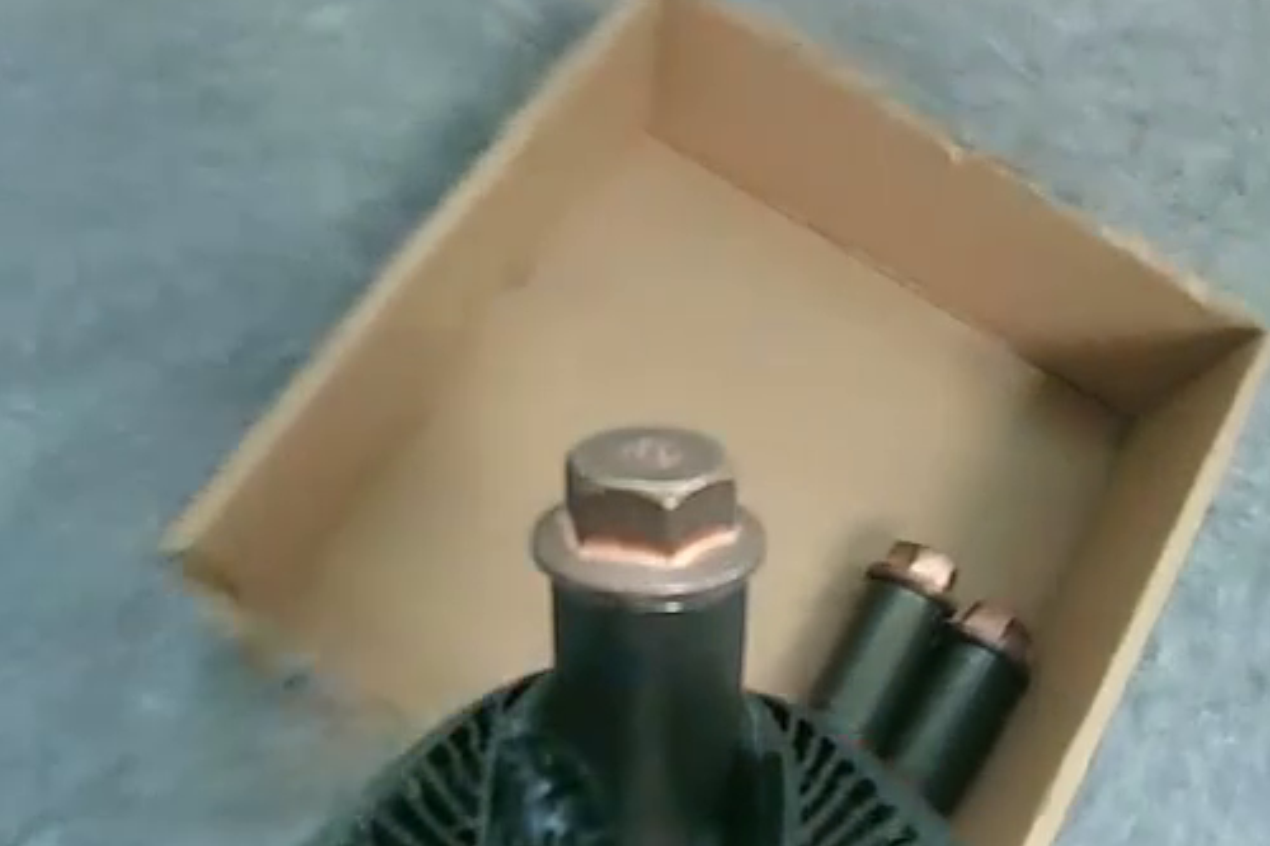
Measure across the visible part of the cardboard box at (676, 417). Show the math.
Actual span ≈ 15.2 cm
Endpoints: (384, 271), (1138, 648)
Span in the image = √((1138 - 384)² + (648 - 271)²) = 843 px
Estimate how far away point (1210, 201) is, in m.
0.303
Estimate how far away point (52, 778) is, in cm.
22.1
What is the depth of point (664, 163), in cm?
28.1
